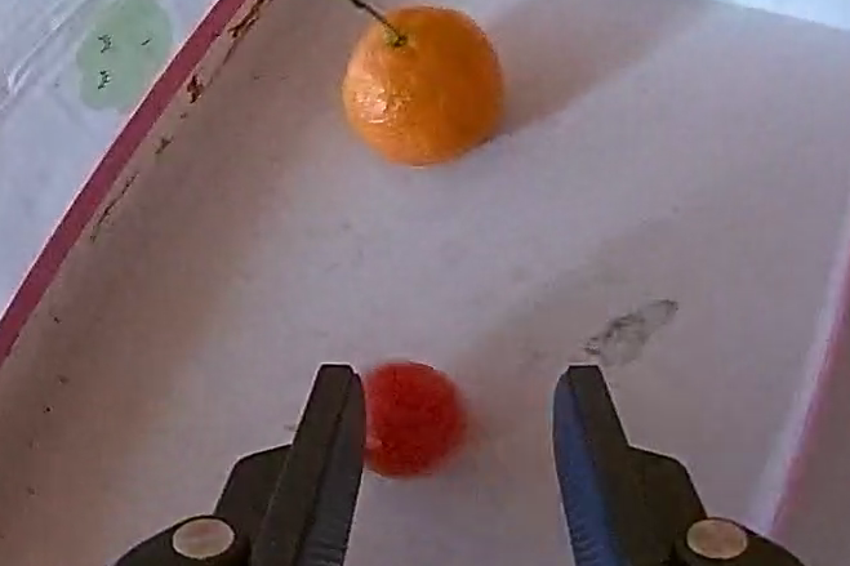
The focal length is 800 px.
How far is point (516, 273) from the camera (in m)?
0.189
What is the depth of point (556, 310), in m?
0.182
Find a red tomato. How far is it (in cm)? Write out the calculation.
Position in the image: (413, 402)
Opposite edges: (412, 362), (416, 473)
Size in the image = √((416 − 412)² + (473 − 362)²) = 111 px
Physical size ≈ 2.4 cm
Depth = focal length × physical size ÷ size in the image = 800 × 2.4 ÷ 111 = 17.3 cm
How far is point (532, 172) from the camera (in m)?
0.203
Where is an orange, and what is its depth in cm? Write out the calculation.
Position in the image: (421, 94)
Opposite edges: (343, 86), (502, 86)
Size in the image = 502 − 343 = 159 px
Physical size ≈ 4.0 cm
Depth = focal length × physical size ÷ size in the image = 800 × 4.0 ÷ 159 = 20.1 cm
